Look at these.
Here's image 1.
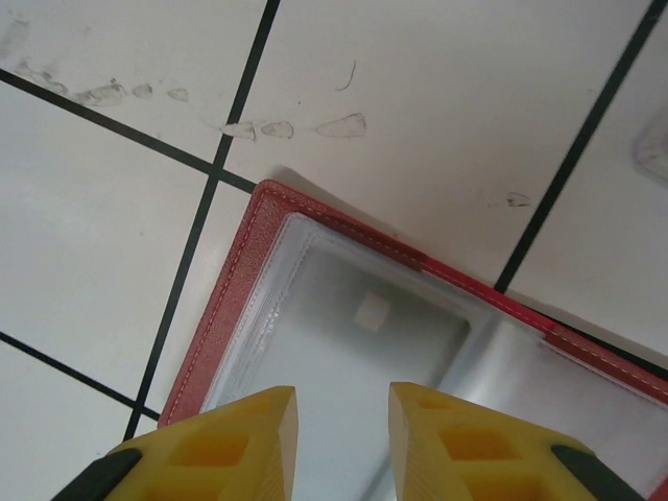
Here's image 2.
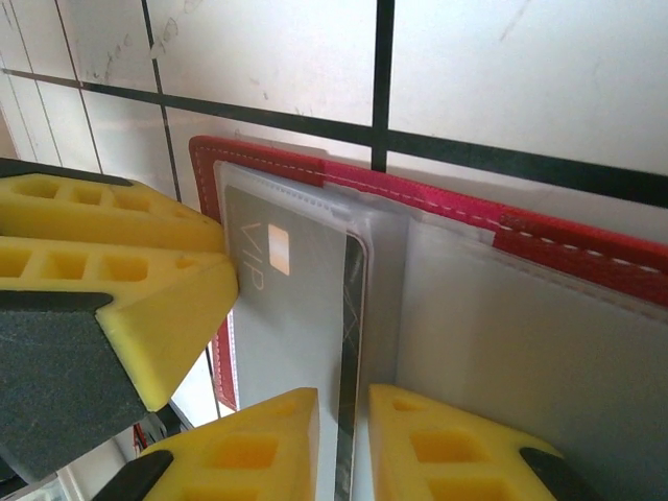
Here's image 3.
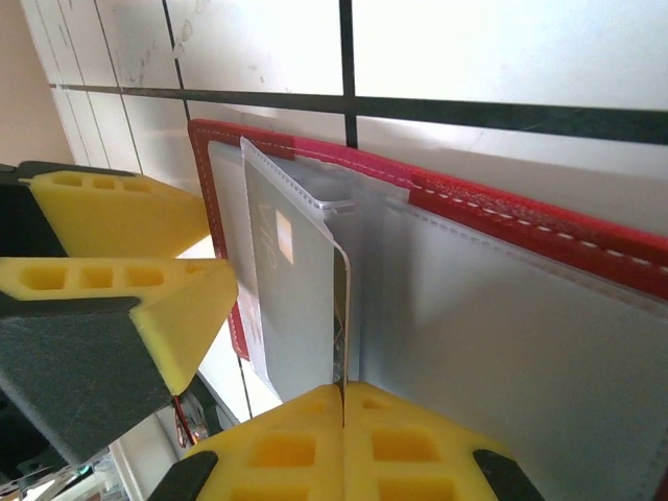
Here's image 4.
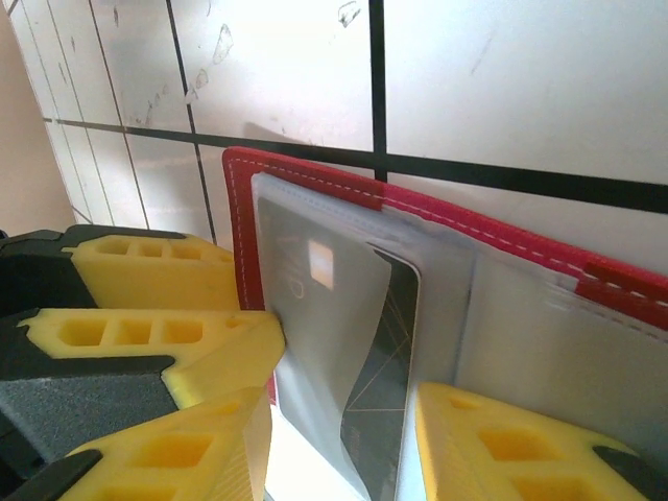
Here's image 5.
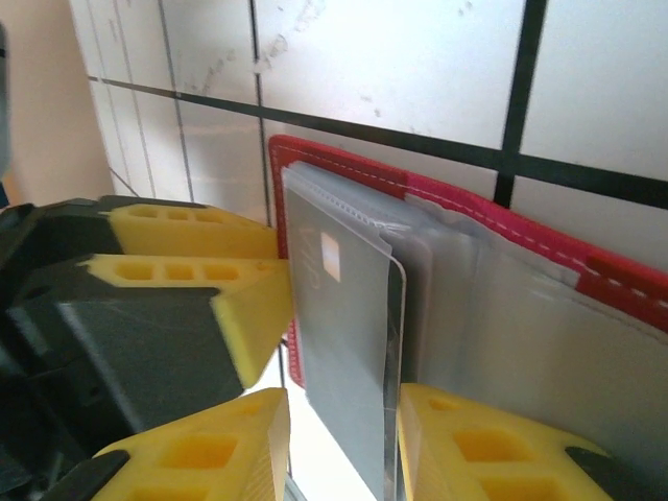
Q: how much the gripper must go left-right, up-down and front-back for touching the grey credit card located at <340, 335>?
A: left 0.0cm, up 0.1cm and forward 2.5cm
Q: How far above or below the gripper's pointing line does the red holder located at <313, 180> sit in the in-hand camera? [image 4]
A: up 4.3cm
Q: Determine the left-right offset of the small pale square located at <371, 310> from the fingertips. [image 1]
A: right 1.0cm
